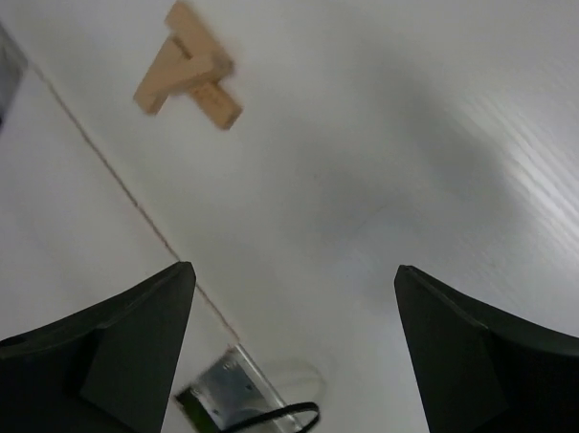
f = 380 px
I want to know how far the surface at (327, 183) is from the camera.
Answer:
316 millimetres
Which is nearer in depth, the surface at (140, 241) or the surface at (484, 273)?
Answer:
the surface at (484, 273)
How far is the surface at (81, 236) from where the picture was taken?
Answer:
457 millimetres
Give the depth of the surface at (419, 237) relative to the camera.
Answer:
289 millimetres
